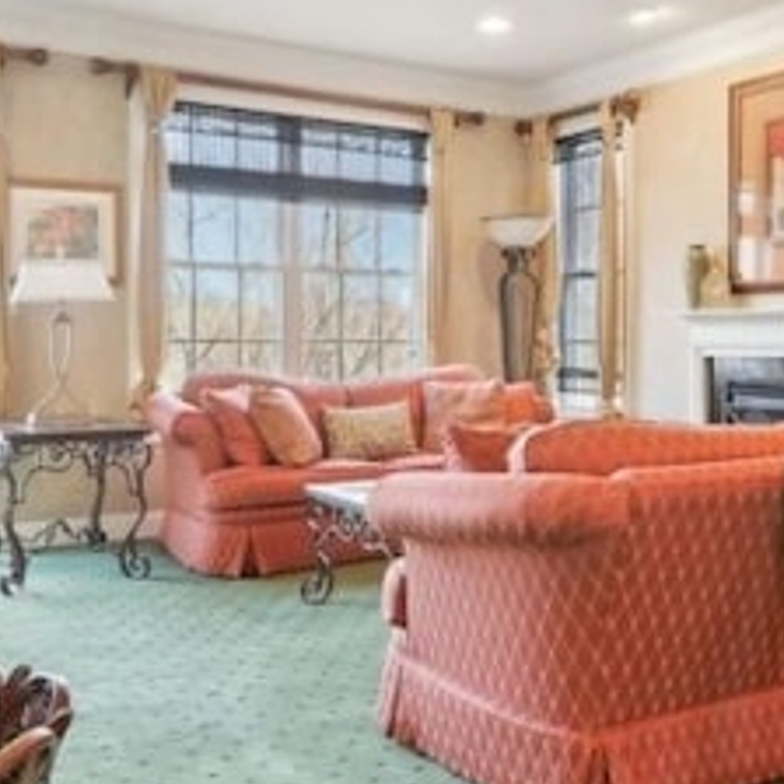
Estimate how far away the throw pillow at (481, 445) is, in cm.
277.3
